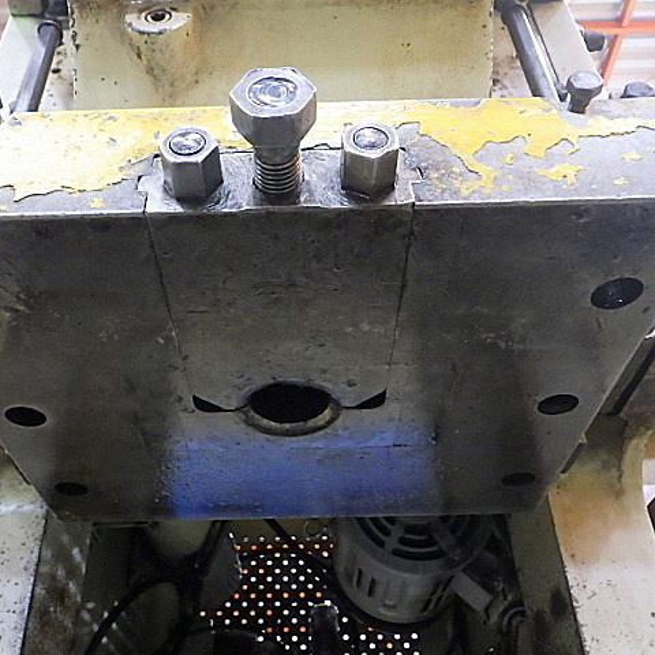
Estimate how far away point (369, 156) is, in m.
0.305
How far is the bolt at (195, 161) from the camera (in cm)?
31.8
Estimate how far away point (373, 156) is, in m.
0.305
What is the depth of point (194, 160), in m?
0.307
